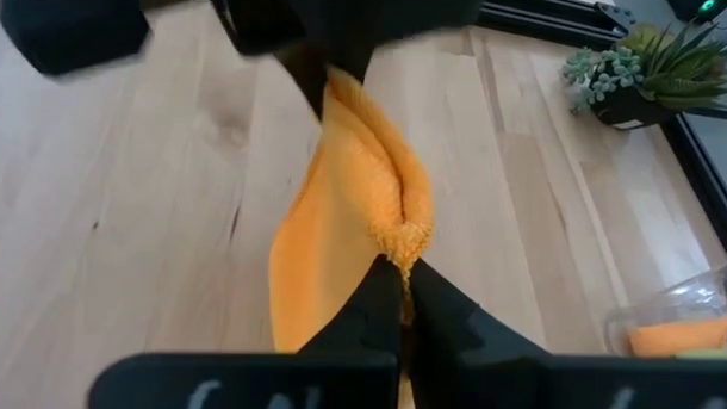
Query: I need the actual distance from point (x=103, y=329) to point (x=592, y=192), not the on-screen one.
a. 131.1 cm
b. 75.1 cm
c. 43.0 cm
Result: c
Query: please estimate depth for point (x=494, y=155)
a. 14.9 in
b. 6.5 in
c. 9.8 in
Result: a
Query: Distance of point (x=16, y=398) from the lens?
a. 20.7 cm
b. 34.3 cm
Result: a
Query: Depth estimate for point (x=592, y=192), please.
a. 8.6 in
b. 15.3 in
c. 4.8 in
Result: b
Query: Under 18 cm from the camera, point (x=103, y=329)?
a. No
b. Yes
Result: a
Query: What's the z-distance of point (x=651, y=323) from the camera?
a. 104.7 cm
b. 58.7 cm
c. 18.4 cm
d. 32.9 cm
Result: d
